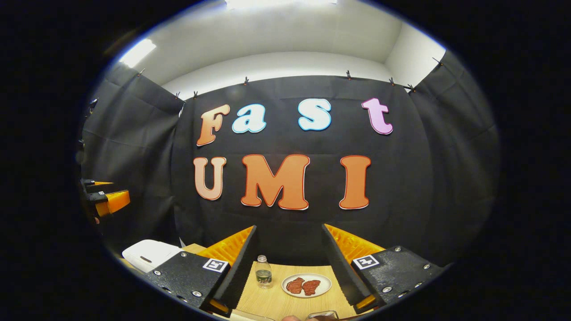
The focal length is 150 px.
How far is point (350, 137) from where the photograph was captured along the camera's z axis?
2.306 feet

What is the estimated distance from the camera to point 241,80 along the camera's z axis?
3.733 feet

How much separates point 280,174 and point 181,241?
1.17m

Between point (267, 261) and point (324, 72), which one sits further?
point (324, 72)

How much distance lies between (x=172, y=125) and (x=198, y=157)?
48.2 cm

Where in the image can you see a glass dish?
[322, 315]

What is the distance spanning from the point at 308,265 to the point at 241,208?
0.55m

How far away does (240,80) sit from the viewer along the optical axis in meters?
1.14

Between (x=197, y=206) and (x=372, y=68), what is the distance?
94.62 inches

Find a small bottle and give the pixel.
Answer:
(263, 271)

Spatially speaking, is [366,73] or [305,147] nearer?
[305,147]

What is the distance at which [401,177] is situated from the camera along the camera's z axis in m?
0.60

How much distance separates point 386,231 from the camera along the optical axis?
1.833 feet

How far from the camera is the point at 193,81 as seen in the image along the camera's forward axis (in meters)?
1.36

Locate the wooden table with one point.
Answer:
(276, 303)

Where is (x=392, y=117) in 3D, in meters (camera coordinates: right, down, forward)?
(0.673, -0.328, 0.669)

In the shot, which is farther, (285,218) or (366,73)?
(366,73)

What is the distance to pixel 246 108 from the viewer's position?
2.861ft

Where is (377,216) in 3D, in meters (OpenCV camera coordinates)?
(0.486, 0.323, 0.594)

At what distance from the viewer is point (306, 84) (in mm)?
824
